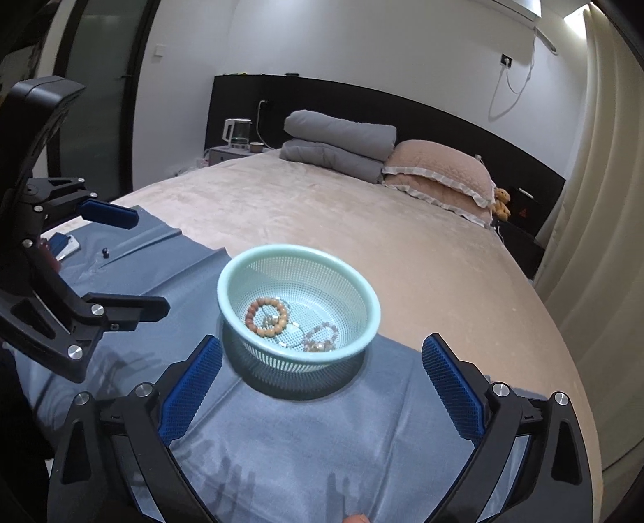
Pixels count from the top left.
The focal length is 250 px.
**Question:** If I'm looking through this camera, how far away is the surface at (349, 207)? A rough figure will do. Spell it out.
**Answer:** three feet

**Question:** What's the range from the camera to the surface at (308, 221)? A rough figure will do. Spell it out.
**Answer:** two feet

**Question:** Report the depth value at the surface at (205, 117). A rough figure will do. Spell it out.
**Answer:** six feet

